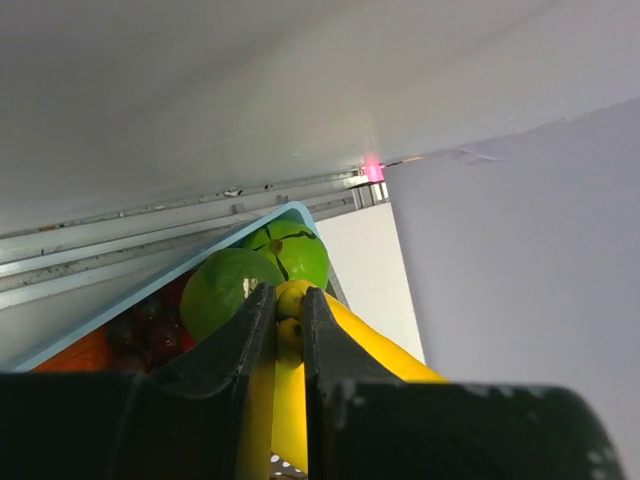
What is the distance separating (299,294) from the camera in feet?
0.44

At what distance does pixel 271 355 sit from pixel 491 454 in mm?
83

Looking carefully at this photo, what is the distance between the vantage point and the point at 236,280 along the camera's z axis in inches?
10.62

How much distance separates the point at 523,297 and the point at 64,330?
51.8 cm

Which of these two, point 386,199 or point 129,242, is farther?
point 386,199

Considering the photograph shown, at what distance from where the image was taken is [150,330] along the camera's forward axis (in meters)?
0.27

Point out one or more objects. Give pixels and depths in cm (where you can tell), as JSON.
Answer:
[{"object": "light-blue basket", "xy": [179, 268], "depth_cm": 29.4}, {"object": "plain green apple", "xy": [219, 284], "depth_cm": 26.6}, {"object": "yellow bananas", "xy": [379, 352]}]

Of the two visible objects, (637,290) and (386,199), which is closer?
(637,290)

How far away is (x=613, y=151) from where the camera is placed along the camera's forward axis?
1.551 feet

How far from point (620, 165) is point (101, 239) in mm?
527

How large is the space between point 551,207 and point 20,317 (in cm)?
54.6

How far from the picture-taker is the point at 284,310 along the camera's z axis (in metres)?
0.13

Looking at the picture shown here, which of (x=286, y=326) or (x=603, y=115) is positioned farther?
(x=603, y=115)

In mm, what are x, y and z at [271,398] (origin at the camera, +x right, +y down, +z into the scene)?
(-12, 38, 103)

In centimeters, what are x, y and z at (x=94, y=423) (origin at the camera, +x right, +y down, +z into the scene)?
(-1.6, 1.3, 3.0)

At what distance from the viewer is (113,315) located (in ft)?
0.85

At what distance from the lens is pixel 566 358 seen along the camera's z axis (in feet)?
1.79

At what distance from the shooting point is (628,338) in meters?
0.50
